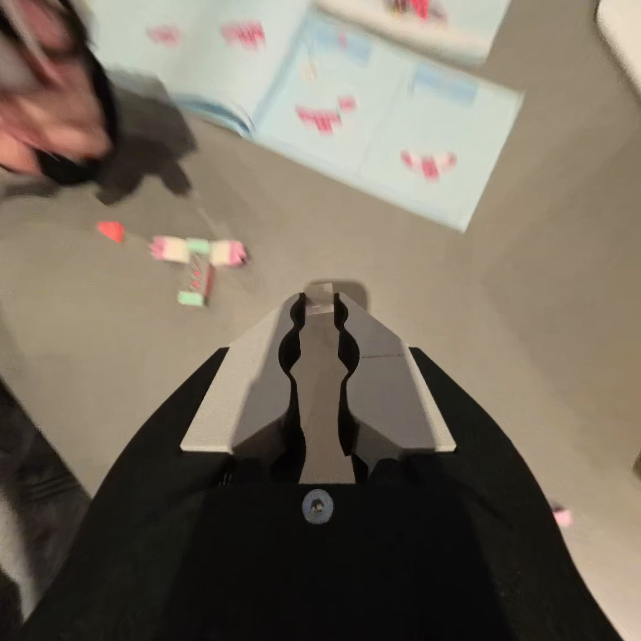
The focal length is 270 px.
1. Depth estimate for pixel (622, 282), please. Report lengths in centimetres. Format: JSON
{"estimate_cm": 20.1}
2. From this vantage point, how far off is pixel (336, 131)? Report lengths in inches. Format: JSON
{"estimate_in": 8.7}
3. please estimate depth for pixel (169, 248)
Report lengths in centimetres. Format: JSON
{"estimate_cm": 20.3}
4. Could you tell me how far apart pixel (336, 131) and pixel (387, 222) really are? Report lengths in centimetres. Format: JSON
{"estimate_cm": 8.8}
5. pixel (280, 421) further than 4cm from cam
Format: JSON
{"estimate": true}
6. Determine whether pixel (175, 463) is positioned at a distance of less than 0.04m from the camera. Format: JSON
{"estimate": false}
